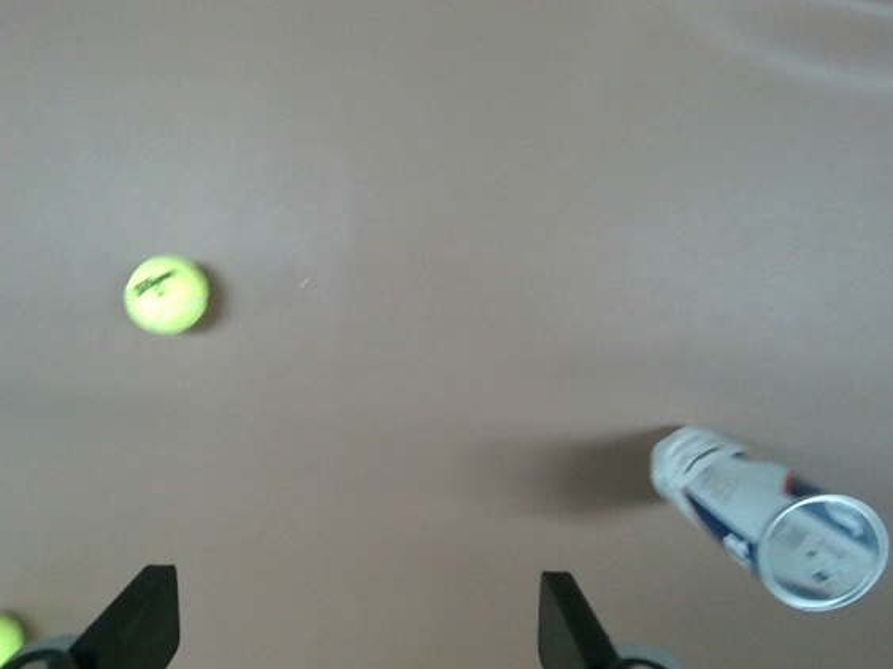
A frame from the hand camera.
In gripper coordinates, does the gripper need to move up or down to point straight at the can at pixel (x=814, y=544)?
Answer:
down
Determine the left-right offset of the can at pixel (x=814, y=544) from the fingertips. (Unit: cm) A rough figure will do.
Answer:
right 29
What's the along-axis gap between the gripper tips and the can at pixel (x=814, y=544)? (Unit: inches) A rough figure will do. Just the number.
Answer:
10
